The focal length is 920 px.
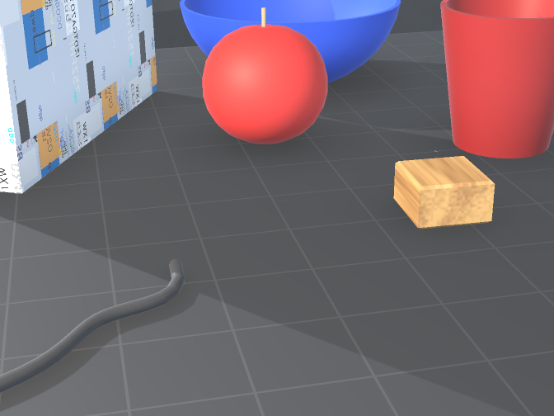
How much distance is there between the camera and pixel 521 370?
1.018 feet

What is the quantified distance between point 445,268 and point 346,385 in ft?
0.31

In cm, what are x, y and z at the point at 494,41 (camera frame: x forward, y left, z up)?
(46.7, -11.0, 8.4)

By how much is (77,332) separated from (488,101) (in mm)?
261

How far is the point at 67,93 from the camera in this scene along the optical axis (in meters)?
0.50

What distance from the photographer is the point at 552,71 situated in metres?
0.48

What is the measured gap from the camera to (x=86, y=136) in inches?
20.67

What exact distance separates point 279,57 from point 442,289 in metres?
0.18

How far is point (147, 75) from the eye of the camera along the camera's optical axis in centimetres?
60.8

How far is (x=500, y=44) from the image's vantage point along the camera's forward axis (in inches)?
18.38

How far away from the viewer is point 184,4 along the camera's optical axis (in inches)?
24.76

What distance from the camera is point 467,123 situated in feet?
1.64

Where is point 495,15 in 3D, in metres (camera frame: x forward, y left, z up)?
(0.527, -0.124, 0.110)

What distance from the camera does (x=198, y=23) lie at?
60.1 centimetres

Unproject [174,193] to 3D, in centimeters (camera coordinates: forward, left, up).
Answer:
(45.8, 5.1, 0.7)

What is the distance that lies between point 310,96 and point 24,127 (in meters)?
0.15

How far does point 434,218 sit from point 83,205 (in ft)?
0.55
